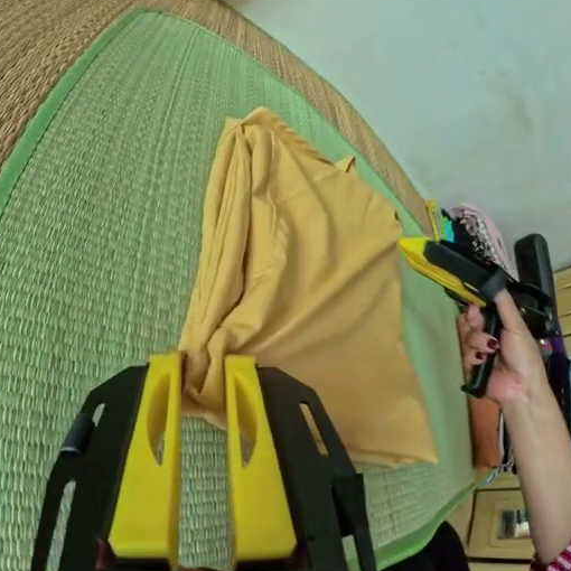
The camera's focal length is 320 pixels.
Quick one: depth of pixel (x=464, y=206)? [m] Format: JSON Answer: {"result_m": 1.037}
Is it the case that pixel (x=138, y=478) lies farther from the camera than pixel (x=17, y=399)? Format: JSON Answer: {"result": false}
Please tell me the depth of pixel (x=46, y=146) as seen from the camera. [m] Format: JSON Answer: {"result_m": 0.160}
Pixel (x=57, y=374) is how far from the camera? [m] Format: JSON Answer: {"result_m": 0.117}
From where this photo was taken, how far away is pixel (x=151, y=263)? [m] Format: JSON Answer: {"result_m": 0.187}
